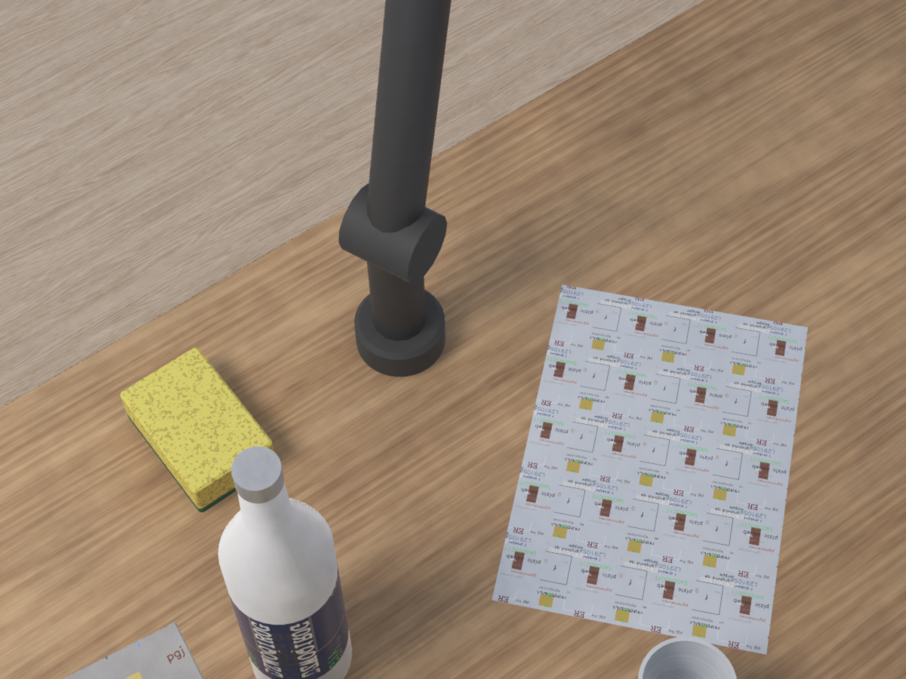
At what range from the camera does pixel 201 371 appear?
1337 mm

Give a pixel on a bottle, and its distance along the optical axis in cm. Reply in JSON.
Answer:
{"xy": [283, 577], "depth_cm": 105.9}

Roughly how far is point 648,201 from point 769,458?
269 mm

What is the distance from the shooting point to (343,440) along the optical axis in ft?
4.410

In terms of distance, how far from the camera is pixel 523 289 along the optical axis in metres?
1.420

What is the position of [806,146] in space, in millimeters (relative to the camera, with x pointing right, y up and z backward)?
(319, 174, -1498)

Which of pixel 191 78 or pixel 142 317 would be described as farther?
pixel 191 78

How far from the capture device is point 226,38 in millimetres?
2547

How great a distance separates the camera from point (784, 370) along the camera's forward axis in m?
1.374

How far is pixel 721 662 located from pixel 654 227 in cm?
43.7

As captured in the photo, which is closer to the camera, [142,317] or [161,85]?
[142,317]

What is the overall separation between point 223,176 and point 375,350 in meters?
1.116

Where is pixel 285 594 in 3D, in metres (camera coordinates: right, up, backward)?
(-0.108, -0.164, -1.067)

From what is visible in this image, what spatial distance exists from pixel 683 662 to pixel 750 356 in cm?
30.3

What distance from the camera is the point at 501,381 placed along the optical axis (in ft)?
4.501

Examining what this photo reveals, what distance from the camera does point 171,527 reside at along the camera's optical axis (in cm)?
130.5

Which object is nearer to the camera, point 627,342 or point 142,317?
point 627,342

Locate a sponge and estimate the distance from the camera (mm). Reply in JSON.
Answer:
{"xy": [193, 425], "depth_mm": 1310}

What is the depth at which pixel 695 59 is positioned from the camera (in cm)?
155.4
